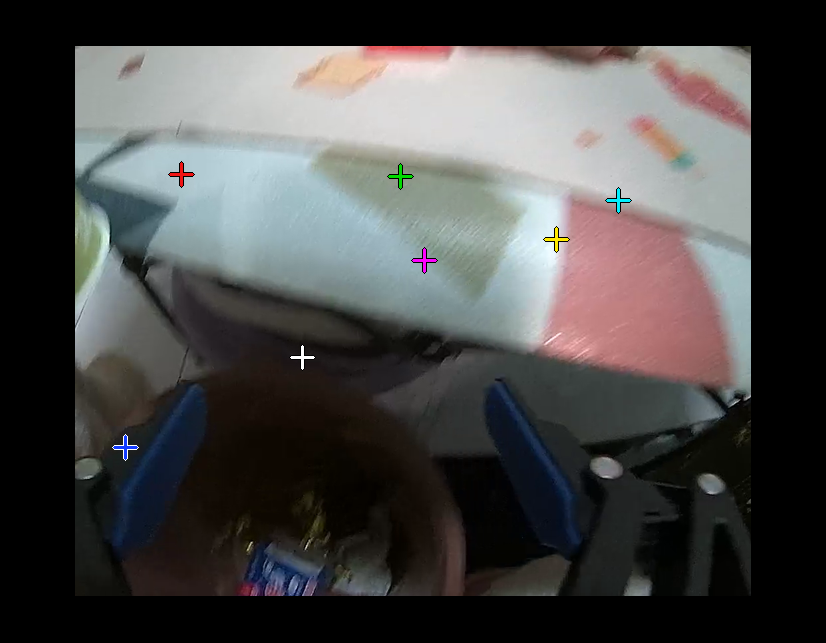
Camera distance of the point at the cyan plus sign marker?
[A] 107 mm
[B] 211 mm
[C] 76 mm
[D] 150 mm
D

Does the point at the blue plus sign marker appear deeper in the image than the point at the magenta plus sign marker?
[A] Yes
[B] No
B

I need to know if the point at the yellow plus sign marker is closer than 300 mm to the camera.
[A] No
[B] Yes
B

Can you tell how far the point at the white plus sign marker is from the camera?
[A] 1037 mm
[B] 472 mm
B

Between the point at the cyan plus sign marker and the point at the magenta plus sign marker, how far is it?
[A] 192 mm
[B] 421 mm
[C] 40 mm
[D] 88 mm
D

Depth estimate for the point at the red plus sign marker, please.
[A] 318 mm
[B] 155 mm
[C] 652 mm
B

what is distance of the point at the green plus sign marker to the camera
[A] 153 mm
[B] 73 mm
A

